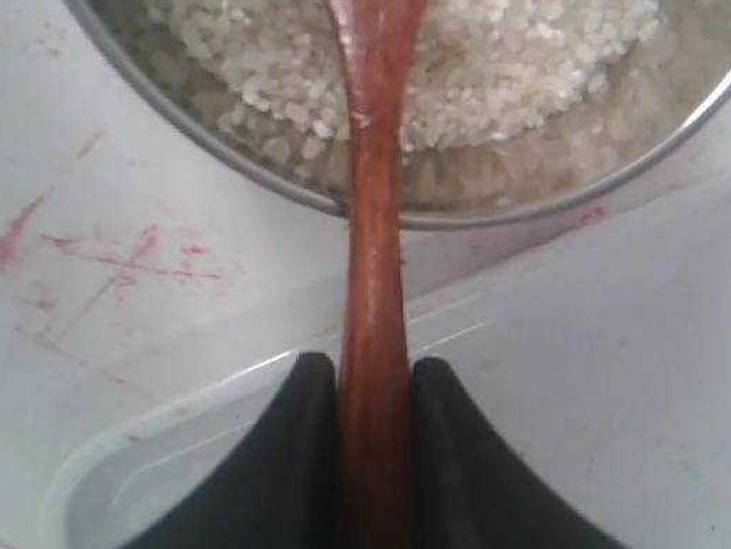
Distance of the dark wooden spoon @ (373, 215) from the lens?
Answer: It's 10.7 centimetres away.
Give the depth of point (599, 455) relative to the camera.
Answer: Looks like 21.8 centimetres.
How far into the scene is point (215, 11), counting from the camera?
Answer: Around 13.0 centimetres.
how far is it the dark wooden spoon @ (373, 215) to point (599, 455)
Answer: approx 14.7 centimetres
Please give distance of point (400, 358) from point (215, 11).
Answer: It comes to 7.6 centimetres.
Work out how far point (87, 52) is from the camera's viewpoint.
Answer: 16.2 centimetres from the camera.
